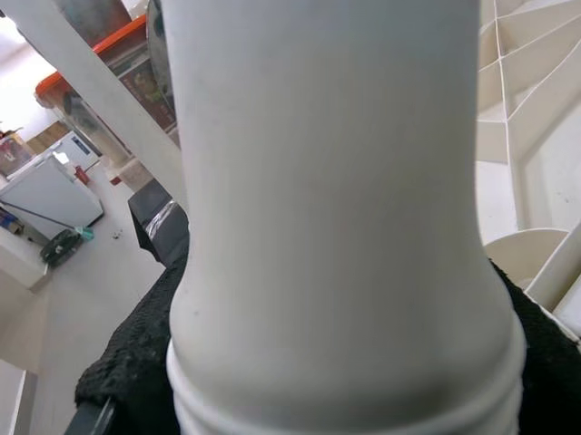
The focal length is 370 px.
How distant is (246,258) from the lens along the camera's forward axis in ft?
0.213

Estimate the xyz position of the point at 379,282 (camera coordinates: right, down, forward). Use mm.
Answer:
(15, 11, 64)

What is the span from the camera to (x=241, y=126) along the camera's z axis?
0.060 m

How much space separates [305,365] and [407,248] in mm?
26

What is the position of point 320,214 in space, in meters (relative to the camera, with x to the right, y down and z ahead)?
(0.004, 0.000, 0.062)

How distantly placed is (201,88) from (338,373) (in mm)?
52

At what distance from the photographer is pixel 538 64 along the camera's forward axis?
365mm

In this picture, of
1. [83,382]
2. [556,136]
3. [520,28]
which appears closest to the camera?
[83,382]

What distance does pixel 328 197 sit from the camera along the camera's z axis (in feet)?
0.200

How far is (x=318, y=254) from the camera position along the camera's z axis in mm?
63

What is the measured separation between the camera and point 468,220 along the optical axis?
6.8 cm

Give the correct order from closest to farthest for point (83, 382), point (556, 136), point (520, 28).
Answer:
point (83, 382)
point (556, 136)
point (520, 28)

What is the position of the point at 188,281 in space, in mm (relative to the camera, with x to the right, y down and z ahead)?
(-19, 12, 68)

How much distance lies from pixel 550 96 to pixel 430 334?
0.346 meters

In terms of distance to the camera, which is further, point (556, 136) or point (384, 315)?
point (556, 136)

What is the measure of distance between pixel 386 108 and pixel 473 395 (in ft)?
0.164

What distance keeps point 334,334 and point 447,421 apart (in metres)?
0.023

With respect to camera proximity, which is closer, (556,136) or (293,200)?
(293,200)

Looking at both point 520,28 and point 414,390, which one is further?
point 520,28

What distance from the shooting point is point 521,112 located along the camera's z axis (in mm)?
315

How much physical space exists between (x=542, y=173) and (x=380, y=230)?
281 millimetres

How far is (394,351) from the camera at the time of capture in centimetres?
6.3

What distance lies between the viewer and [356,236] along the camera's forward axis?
0.062 meters
